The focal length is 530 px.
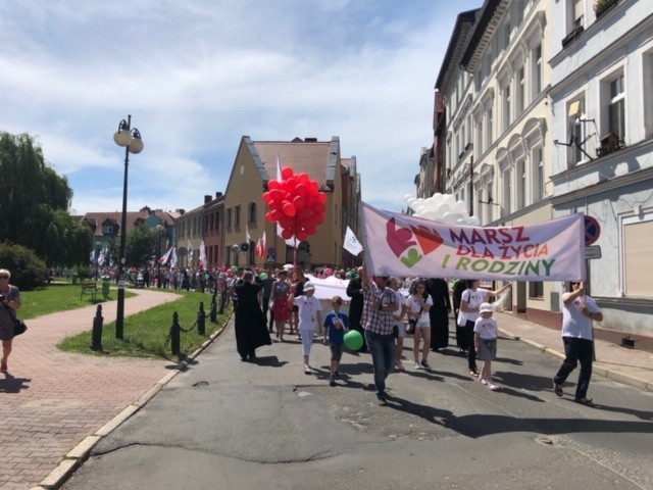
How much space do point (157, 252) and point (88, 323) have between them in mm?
55256

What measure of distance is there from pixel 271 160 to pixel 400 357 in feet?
117

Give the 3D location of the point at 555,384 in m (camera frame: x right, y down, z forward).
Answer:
(3.39, 2.06, 7.90)

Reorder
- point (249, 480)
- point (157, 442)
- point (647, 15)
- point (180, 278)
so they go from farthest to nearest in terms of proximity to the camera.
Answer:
point (180, 278)
point (647, 15)
point (157, 442)
point (249, 480)

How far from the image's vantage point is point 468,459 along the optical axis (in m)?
5.04

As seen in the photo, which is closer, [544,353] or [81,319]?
[544,353]

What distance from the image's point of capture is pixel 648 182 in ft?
40.2

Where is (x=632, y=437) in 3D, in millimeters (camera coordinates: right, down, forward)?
(3318, 2088, 5805)

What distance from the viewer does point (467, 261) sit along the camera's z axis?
7.22m

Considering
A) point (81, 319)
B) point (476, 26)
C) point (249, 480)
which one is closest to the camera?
point (249, 480)

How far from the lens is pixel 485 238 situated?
7383 mm

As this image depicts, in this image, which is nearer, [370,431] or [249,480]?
[249,480]

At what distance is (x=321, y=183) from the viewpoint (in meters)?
42.0

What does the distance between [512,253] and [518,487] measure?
358 centimetres

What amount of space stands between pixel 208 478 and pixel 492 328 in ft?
17.3

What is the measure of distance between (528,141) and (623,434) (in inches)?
616

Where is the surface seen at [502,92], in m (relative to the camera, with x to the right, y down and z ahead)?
(7.78, -6.74, 23.64)

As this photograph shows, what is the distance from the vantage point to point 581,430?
6055 millimetres

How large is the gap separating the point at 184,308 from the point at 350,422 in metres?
17.3

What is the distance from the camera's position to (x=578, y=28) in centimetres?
1534

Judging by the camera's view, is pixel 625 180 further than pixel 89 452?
Yes

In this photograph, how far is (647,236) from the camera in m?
12.4

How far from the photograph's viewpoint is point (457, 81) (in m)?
35.4
